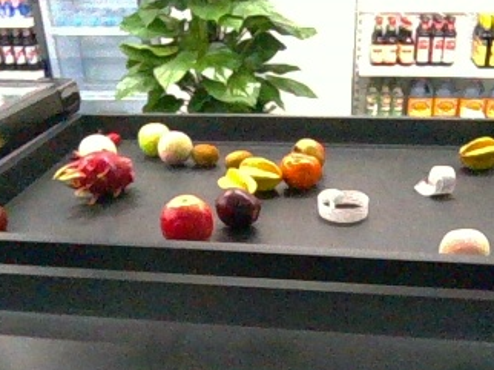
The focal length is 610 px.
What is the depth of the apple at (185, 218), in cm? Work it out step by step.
Real size ≈ 9.2 cm
Opposite edges: (160, 218), (212, 218)
Apparent size = 212 - 160 = 52 px
Distance = focal length * real size / apparent size = 610 * 9.2 / 52 = 107.9 cm
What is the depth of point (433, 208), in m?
1.18
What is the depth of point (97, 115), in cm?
161.8
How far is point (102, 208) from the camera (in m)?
1.24
